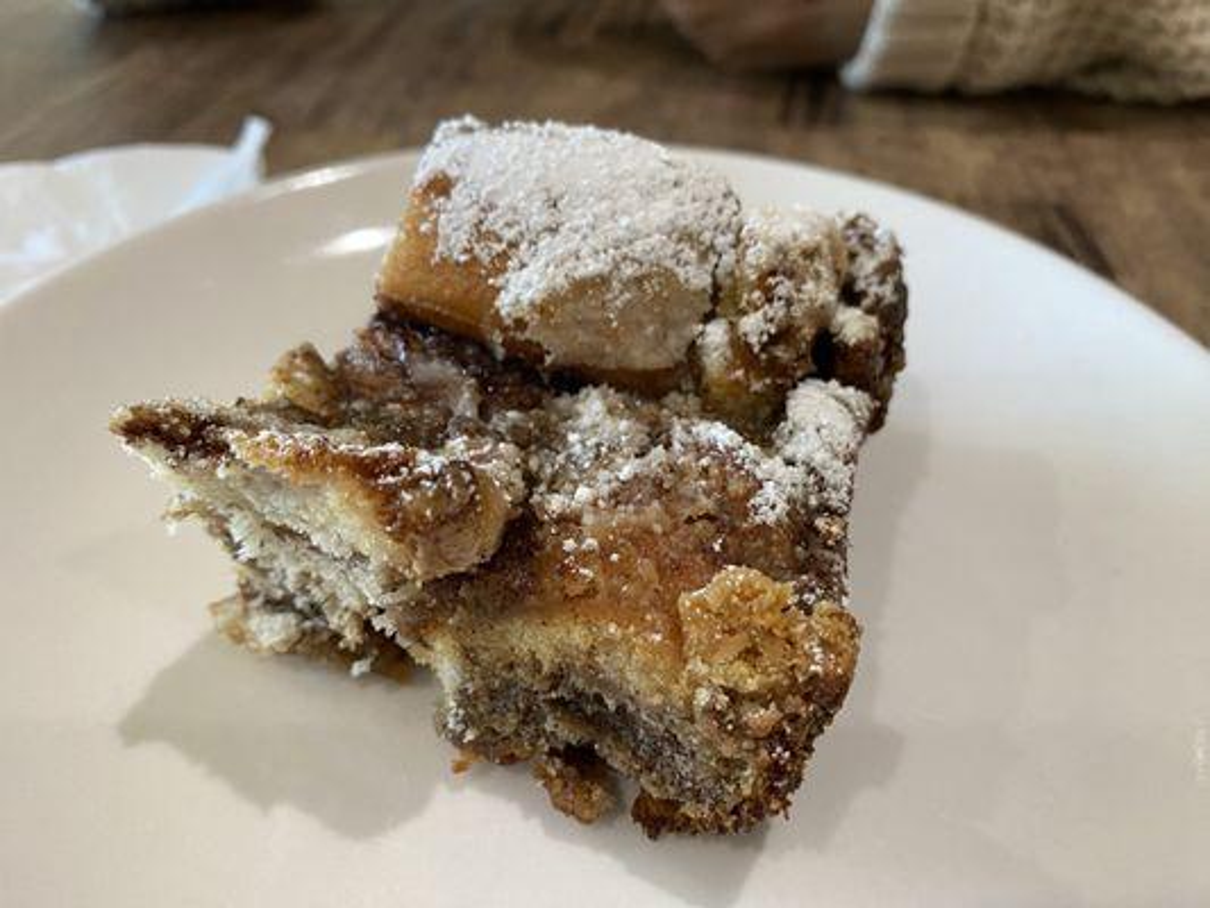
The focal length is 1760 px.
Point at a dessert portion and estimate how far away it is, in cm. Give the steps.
Position in the image: (575, 468)
Edge pixels: (119, 434), (847, 489)
Size in pixels = √((847 − 119)² + (489 − 434)²) = 730 px
Actual size ≈ 9.5 cm
Distance from the camera = focal length × actual size ÷ size in pixels = 1760 × 9.5 ÷ 730 = 22.9 cm
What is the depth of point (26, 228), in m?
0.320
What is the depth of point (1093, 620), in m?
0.245
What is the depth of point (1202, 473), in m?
0.261
